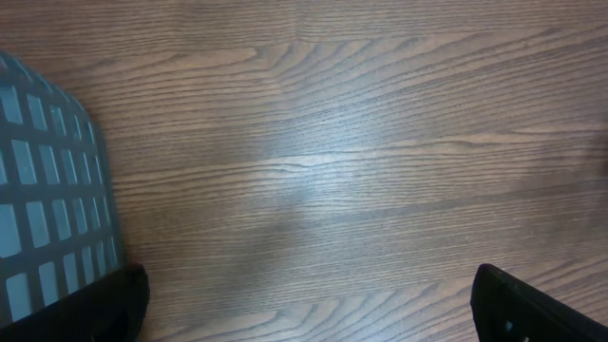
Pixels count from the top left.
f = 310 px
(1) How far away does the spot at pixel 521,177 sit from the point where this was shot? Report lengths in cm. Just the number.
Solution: 36.4
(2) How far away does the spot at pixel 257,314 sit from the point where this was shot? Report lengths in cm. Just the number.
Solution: 32.7
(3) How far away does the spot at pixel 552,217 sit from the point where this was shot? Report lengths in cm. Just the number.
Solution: 36.7
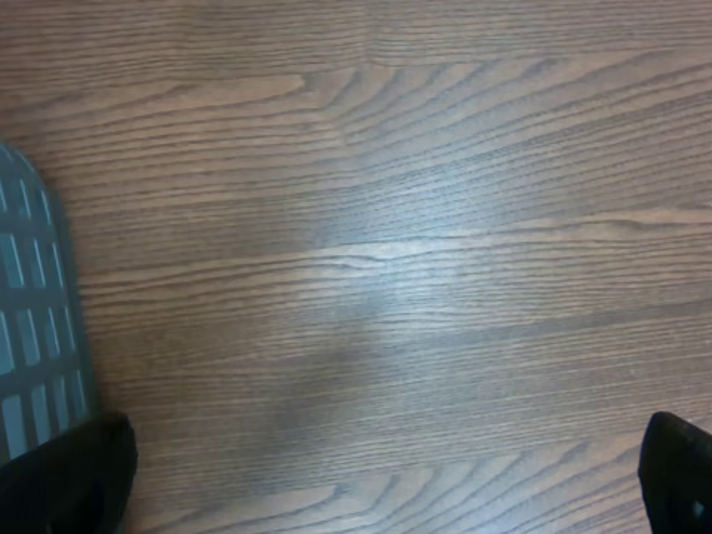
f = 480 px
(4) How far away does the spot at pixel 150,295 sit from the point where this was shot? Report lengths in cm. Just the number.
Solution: 32.5
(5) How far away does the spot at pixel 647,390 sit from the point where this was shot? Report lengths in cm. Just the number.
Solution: 34.5
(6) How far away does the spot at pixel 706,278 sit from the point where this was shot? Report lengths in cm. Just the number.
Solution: 35.0
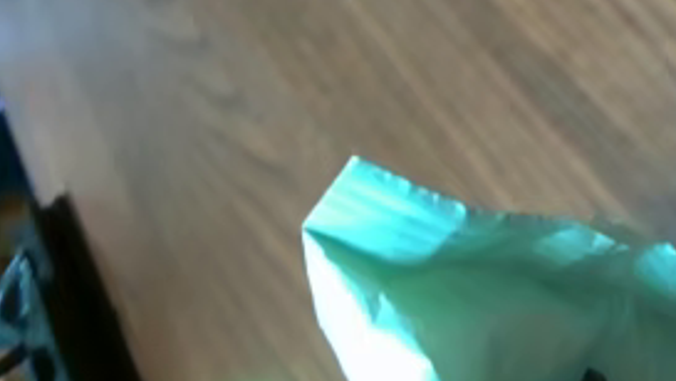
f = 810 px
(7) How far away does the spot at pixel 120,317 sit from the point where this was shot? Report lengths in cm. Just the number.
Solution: 40.9
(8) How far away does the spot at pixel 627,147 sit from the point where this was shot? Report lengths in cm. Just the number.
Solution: 12.4
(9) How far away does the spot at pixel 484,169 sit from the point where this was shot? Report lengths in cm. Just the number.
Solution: 15.7
